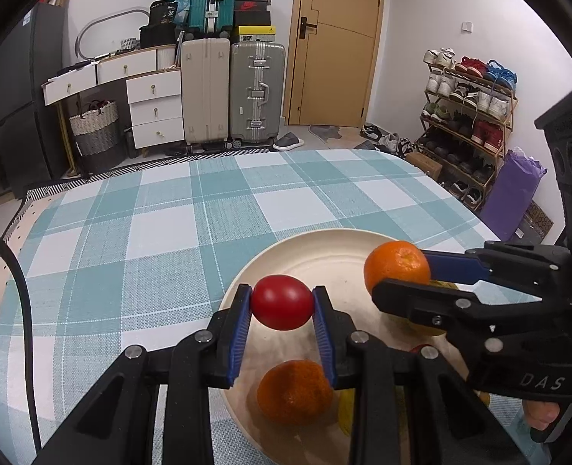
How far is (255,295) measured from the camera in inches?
4.58

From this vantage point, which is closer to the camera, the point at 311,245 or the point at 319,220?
the point at 311,245

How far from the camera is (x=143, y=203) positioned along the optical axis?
0.918 ft

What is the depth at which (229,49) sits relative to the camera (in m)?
1.158

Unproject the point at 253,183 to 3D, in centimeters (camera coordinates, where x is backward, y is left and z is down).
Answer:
(-33.6, 4.7, -7.1)

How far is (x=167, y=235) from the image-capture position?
0.790 ft

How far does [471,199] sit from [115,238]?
6.282 ft

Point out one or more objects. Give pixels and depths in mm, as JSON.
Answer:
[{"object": "red tomato", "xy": [281, 302], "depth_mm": 111}, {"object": "checked cloth", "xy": [165, 236], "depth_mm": 240}, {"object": "orange", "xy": [295, 392], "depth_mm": 107}]

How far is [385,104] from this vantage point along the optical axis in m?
2.159

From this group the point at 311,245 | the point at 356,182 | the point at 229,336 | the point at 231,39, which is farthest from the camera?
the point at 231,39

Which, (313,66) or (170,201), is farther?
(313,66)

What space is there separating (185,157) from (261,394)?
165.9 cm

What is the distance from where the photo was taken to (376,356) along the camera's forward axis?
65mm

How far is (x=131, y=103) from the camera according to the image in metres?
1.160

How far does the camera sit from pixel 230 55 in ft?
3.979

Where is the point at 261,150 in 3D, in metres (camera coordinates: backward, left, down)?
(-1.572, 0.171, -0.574)

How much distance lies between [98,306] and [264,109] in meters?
1.658

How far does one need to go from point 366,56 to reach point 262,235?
2.658 meters
